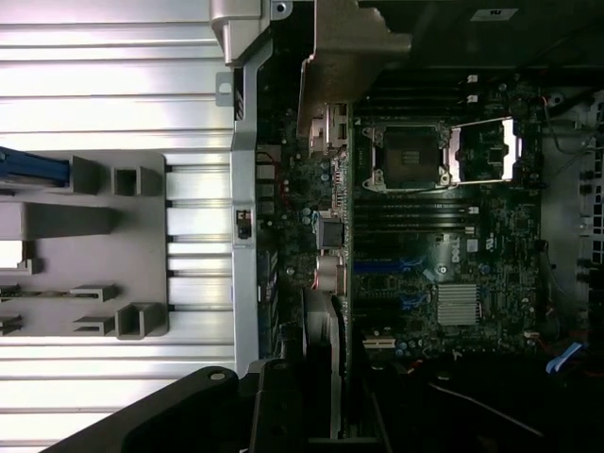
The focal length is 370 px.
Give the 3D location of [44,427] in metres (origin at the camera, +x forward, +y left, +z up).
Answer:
(0.432, 0.301, -0.230)

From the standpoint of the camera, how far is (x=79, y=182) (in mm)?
383

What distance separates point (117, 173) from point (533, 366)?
47.8 cm

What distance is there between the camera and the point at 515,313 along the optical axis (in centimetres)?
40.3

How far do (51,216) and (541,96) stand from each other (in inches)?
19.22

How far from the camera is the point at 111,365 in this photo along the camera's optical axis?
1.404ft

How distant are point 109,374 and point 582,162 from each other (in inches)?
23.15

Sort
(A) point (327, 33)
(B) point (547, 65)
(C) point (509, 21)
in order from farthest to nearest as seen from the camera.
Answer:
(B) point (547, 65) → (C) point (509, 21) → (A) point (327, 33)

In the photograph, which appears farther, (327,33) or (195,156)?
(195,156)

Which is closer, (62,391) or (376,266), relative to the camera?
(376,266)

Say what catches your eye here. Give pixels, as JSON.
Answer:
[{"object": "gpu", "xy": [338, 217]}]

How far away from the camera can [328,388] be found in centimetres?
11.8

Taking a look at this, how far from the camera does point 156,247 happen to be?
0.417 metres

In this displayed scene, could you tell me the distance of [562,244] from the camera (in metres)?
0.413

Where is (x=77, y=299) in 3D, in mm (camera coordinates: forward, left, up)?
(394, 239, -73)

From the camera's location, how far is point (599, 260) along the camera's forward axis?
0.397m

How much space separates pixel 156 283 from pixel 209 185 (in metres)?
0.126

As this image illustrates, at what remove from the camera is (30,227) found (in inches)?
11.09
